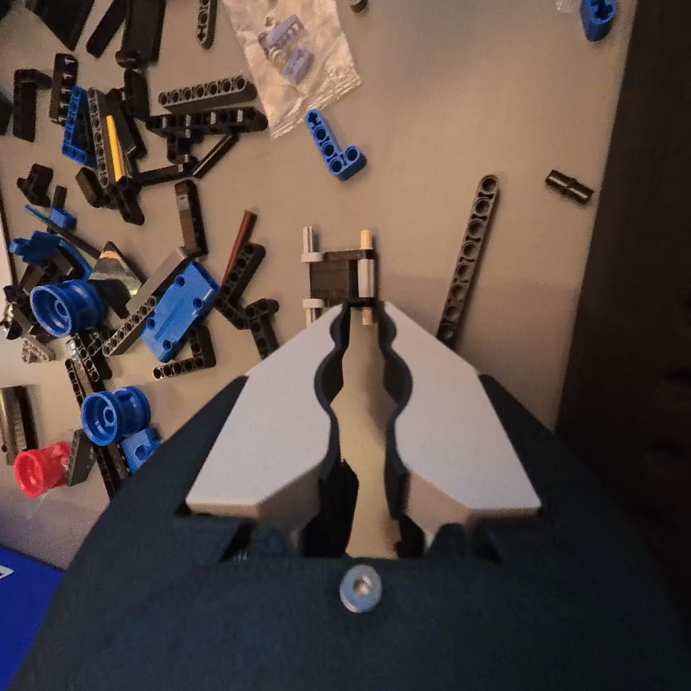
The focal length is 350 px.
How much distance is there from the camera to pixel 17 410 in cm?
26.3

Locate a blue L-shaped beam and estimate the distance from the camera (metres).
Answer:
[335,146], 0.149 metres

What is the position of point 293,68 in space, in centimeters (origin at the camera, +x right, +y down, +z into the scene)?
(-2.2, -12.2, 15.6)

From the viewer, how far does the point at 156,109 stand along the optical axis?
0.196 m

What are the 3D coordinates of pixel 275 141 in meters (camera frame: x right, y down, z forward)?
(-0.032, -0.097, 0.168)

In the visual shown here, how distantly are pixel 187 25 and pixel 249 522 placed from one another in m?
0.235

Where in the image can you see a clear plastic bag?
[289, 28]

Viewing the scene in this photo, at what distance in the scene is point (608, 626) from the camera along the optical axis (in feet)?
0.152

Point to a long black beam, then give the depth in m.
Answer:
[470,258], 0.132 m

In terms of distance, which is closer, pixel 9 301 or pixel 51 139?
pixel 51 139

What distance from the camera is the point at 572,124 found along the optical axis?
0.119 meters

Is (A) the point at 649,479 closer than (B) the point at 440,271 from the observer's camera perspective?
Yes

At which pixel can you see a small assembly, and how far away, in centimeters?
(340, 271), 15.3 centimeters

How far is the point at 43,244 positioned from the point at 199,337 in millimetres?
129

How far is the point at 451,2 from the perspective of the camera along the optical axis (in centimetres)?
13.2

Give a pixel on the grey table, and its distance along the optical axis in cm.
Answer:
[468,84], 13.2 cm

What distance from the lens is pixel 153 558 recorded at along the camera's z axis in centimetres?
5.8

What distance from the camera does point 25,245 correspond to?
8.64 inches

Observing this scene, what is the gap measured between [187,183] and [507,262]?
0.160 metres

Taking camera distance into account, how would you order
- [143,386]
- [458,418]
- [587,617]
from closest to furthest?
[587,617], [458,418], [143,386]

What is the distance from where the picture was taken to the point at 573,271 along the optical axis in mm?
122

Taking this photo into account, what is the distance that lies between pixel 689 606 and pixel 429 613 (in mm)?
116
